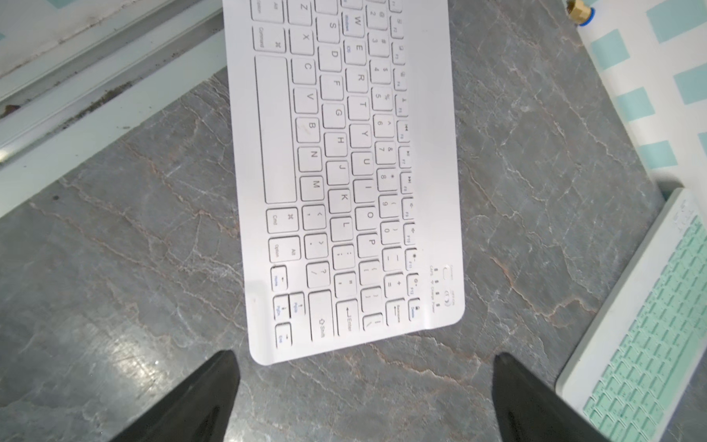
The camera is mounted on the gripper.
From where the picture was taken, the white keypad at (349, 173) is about 17.3 centimeters away.
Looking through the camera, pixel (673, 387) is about 25.9 centimeters away.
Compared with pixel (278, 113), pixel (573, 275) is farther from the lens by 6.9 centimeters.
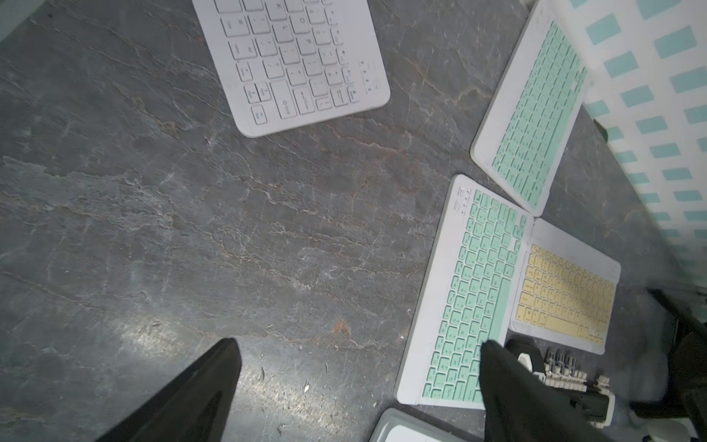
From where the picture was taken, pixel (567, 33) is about 35.8 centimeters away.
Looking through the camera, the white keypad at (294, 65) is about 21.7 centimeters away.
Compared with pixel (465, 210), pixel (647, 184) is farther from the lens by 18.7 centimeters.
